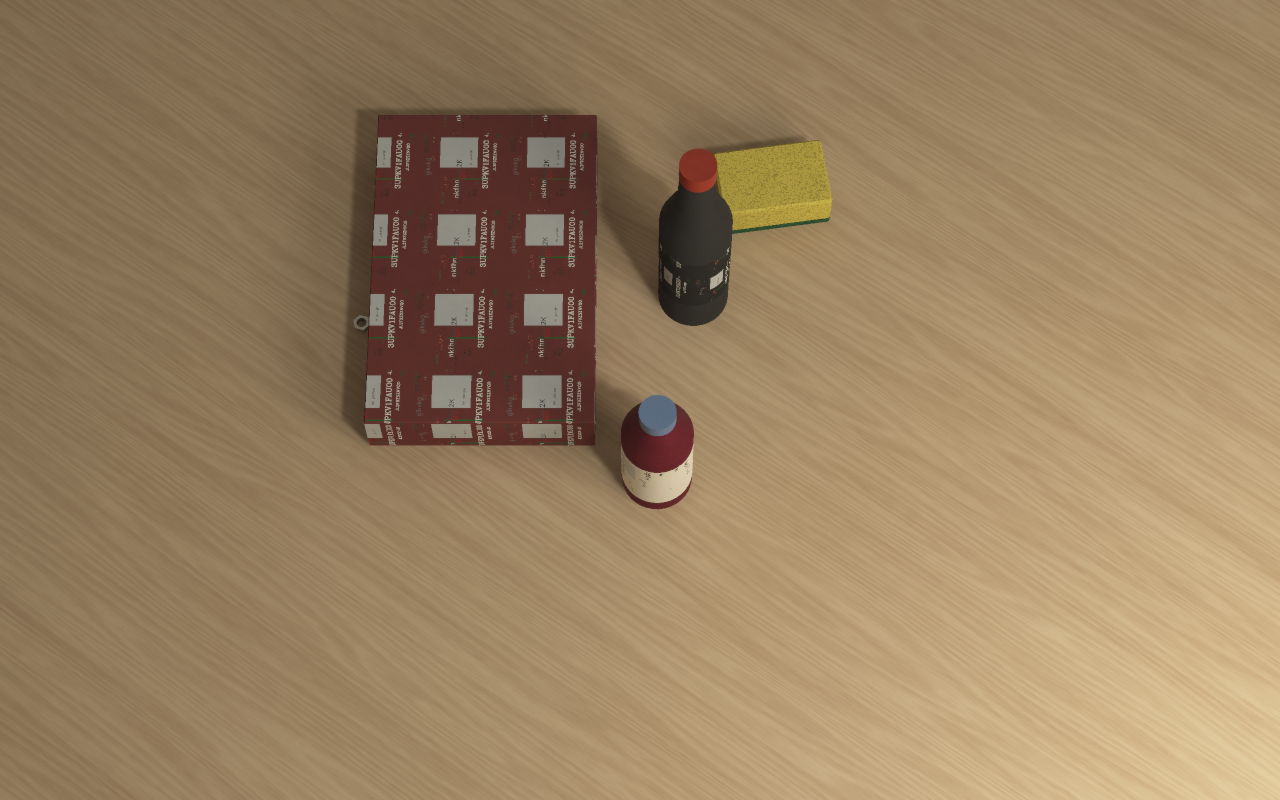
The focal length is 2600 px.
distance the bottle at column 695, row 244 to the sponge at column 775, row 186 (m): 0.17
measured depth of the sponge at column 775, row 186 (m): 2.23
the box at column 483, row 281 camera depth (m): 2.19
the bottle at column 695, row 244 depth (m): 2.09
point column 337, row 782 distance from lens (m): 2.07
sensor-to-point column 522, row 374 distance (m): 2.15
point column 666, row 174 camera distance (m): 2.28
